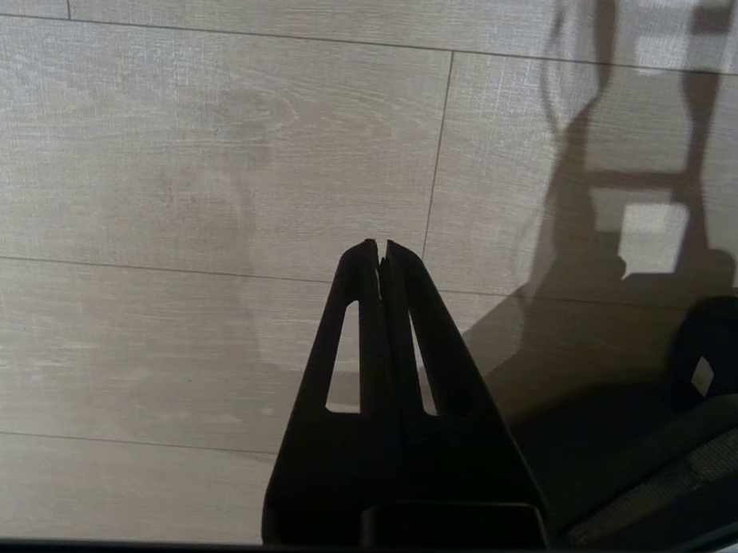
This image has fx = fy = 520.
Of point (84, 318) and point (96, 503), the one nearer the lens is point (84, 318).
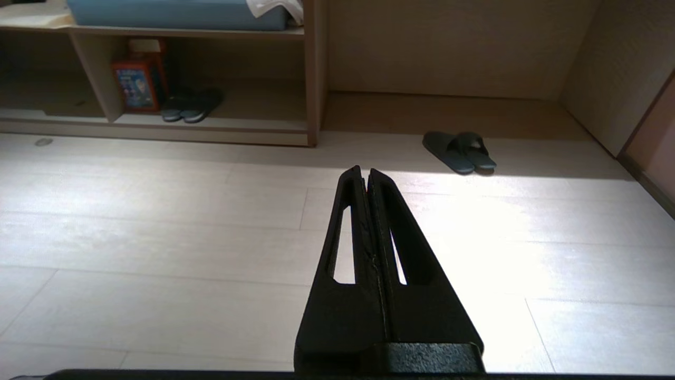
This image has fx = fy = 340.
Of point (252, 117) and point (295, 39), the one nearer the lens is point (295, 39).
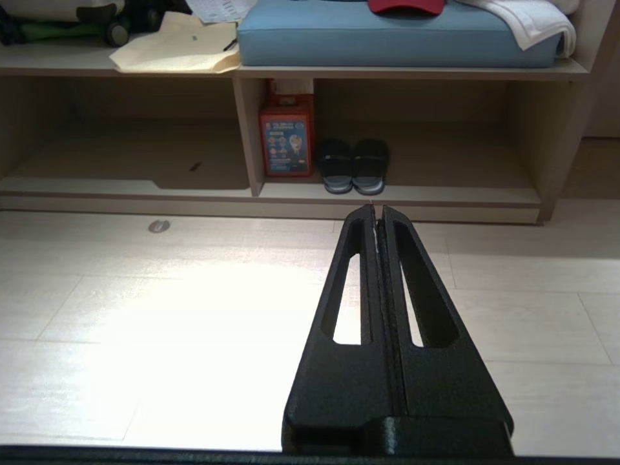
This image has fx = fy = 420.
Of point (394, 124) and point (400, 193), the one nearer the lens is point (400, 193).
